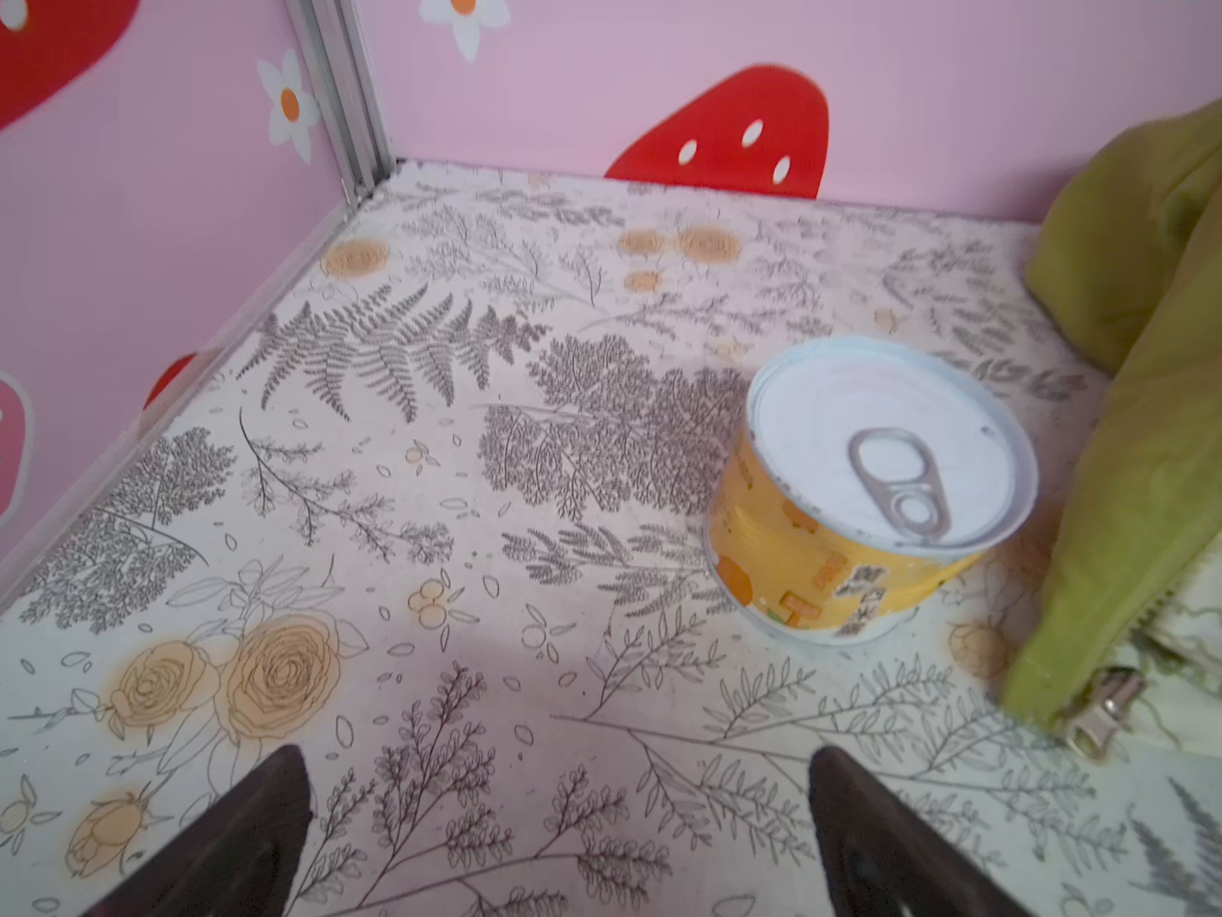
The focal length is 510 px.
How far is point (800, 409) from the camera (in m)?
0.15
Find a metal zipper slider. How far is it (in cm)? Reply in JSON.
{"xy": [1104, 711], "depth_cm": 14.8}
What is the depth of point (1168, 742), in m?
0.15
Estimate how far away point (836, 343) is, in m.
0.17
